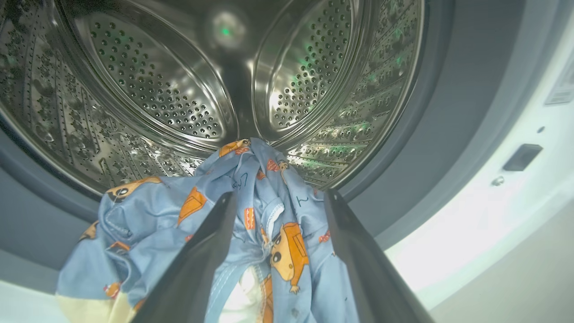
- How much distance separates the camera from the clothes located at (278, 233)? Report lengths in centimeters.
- Roughly 16.2 cm.
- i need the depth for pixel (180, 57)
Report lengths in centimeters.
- Roughly 34.6 cm.
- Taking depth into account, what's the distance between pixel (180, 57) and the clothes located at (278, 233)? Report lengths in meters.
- Roughly 0.332 m.
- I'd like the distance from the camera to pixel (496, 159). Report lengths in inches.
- Roughly 5.6 in.
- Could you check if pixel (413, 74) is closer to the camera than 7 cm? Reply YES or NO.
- NO.
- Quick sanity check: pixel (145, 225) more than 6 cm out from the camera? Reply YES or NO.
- YES.
